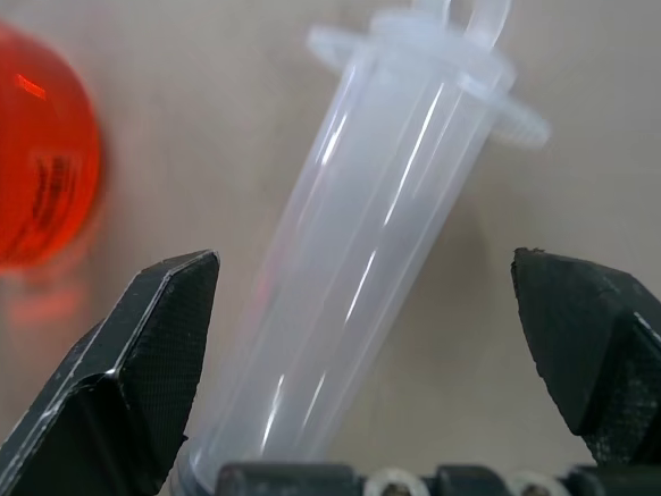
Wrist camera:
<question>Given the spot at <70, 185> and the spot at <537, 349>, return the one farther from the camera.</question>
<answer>spot at <70, 185></answer>
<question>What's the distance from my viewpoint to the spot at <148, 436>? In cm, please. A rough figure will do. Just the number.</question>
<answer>6</answer>
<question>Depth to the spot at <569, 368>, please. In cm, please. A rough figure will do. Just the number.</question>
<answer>8</answer>
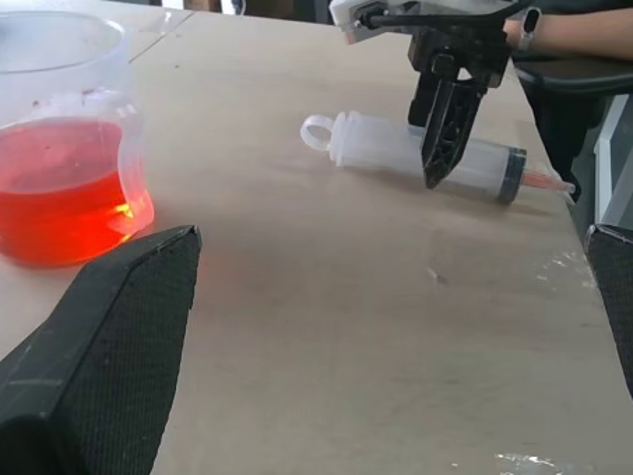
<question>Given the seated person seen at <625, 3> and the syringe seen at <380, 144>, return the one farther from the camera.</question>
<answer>seated person</answer>
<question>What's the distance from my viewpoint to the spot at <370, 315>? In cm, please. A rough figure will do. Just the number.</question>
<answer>26</answer>
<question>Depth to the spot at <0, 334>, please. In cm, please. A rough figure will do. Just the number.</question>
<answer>26</answer>
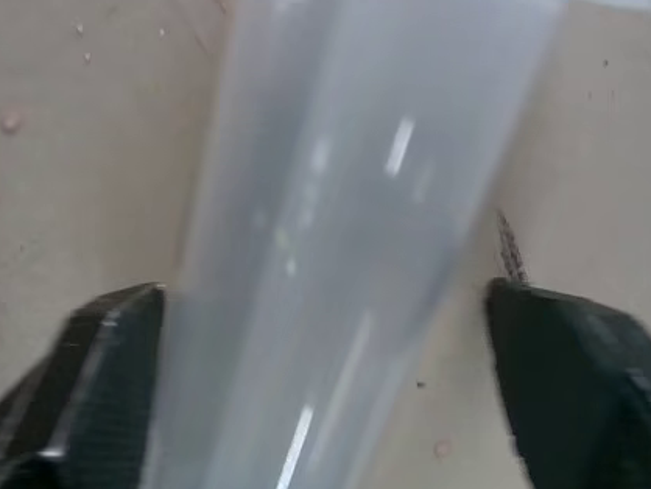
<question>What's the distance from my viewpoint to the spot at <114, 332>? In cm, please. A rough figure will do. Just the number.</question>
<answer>7</answer>
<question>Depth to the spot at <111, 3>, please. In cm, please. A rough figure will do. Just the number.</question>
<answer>9</answer>
